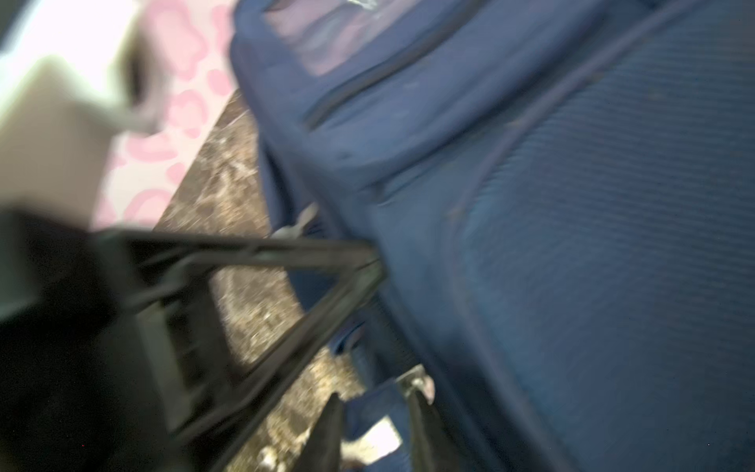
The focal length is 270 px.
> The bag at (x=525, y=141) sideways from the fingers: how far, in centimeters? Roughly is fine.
4 cm to the right
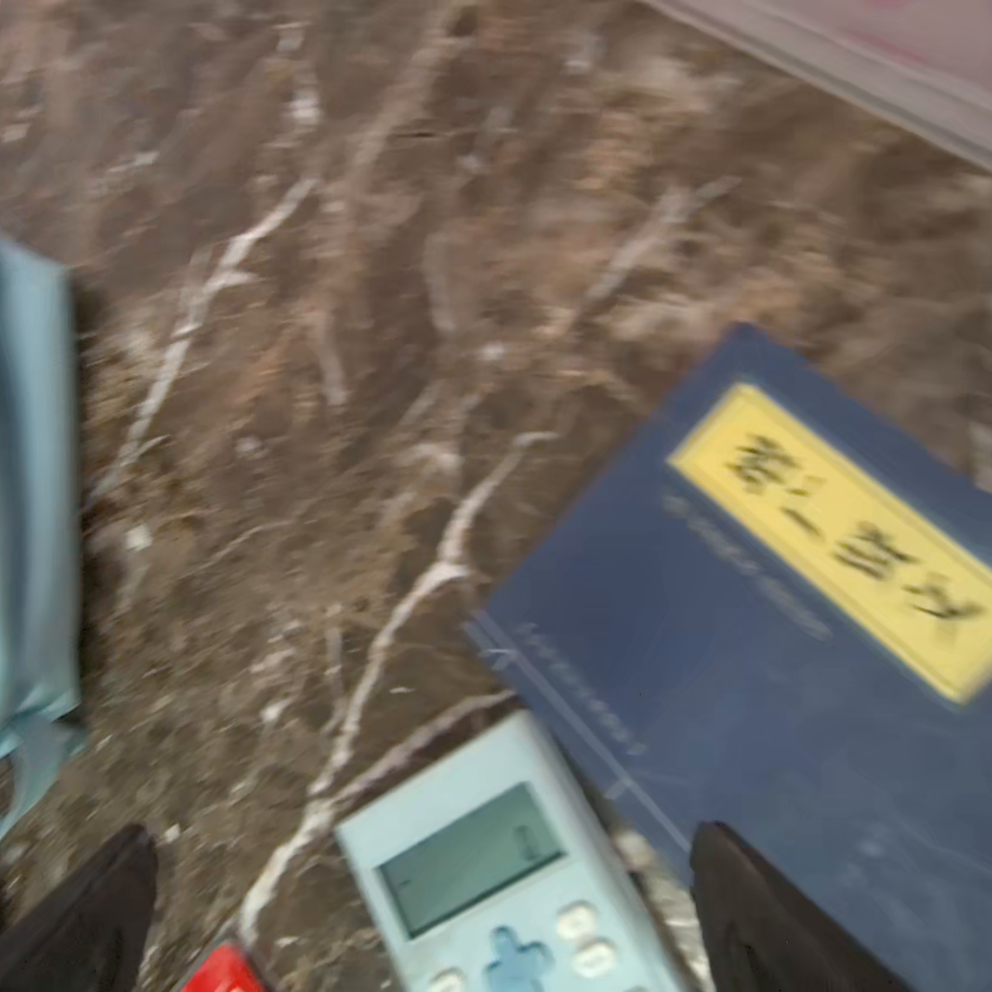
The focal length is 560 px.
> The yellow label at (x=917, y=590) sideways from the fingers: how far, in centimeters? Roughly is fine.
14 cm to the right
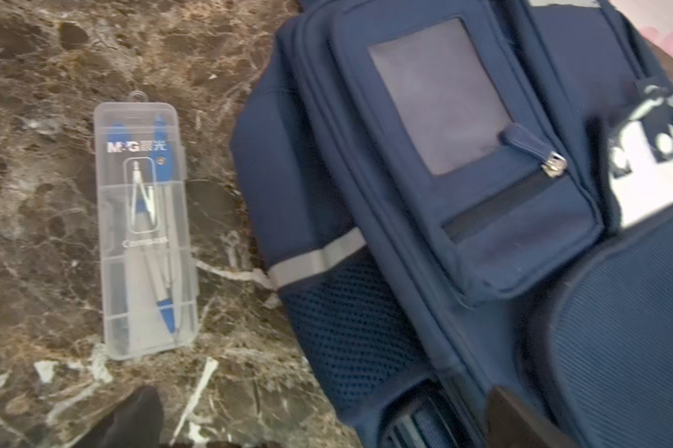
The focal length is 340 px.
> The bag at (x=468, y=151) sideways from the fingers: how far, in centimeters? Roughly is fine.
8 cm to the right
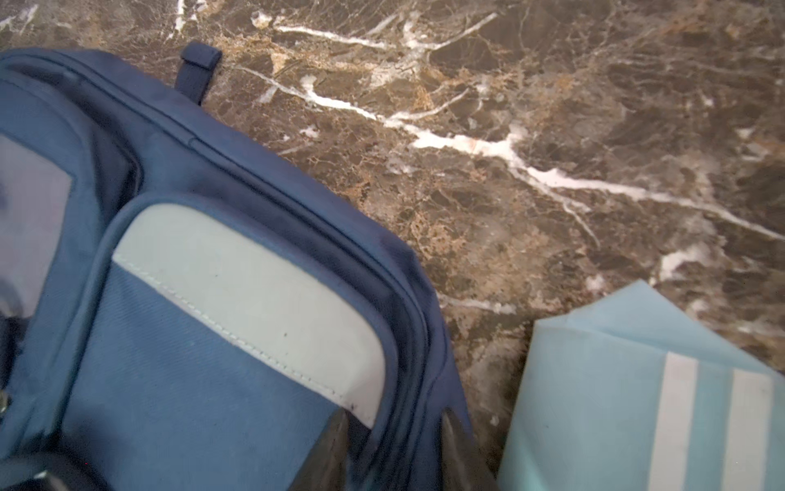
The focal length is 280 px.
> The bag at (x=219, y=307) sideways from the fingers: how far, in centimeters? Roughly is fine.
6 cm to the left
